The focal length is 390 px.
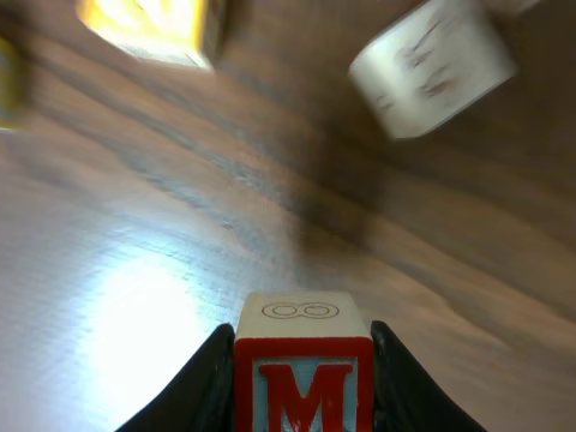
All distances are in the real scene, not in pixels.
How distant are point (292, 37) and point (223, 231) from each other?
74 millimetres

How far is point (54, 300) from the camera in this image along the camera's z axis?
0.499 feet

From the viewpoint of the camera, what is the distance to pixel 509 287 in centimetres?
15.3

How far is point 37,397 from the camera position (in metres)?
0.159

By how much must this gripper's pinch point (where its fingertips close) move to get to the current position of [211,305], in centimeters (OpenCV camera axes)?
(-3.2, 0.1, 5.8)

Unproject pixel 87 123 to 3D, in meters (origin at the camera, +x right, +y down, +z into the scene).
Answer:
(-0.072, -0.033, 0.140)

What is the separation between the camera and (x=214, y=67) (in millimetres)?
136

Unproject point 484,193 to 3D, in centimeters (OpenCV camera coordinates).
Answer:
(7.5, -0.8, 14.7)

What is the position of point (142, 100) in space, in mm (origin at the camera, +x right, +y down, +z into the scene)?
(-52, -41, 139)

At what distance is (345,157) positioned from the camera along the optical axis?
143 millimetres

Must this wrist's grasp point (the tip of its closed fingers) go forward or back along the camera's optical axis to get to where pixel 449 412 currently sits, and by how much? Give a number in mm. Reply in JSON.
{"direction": "back", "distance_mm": 38}

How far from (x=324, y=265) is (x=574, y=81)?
4.53 inches

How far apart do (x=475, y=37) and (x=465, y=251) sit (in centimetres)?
7.9

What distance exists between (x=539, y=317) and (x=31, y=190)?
8.03 inches

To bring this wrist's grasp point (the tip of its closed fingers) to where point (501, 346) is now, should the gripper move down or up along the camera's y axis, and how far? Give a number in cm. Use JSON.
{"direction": "down", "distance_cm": 1.9}

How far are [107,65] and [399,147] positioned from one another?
0.108 metres

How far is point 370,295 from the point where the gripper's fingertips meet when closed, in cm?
6.6

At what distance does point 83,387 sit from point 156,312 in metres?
0.045

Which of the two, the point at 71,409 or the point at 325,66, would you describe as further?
the point at 71,409

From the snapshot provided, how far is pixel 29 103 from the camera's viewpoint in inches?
5.46

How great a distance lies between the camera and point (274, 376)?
7.7cm

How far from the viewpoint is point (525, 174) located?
145 mm

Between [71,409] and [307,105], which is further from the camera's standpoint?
[71,409]

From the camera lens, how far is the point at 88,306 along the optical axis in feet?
0.500
